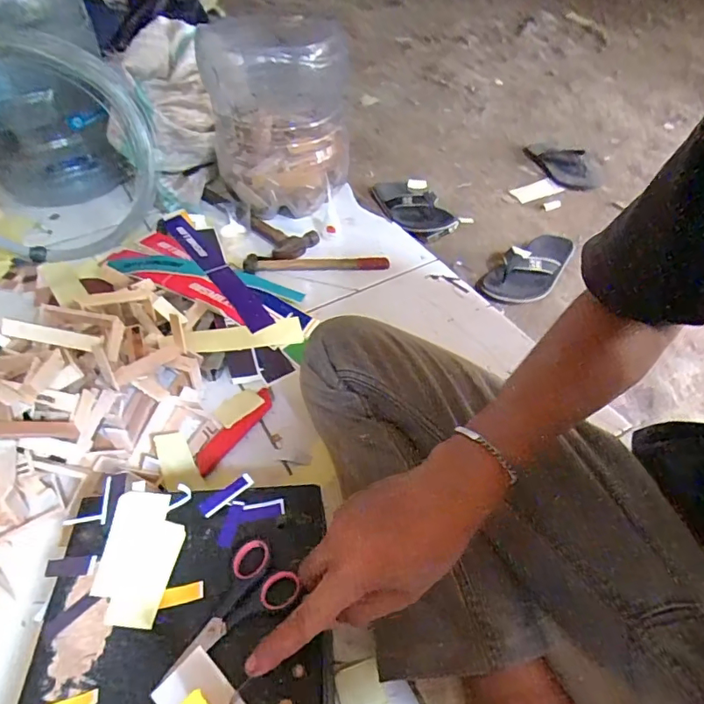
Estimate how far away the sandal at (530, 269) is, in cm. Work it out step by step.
Opposite edges: (561, 236), (498, 302)
Real size ≈ 18.9 cm
Size in pixels = √((561 − 498)² + (302 − 236)²) = 91 px
Focal length ≈ 500 px
Depth = focal length × real size / size in pixels = 500 × 18.9 / 91 = 103.8 cm
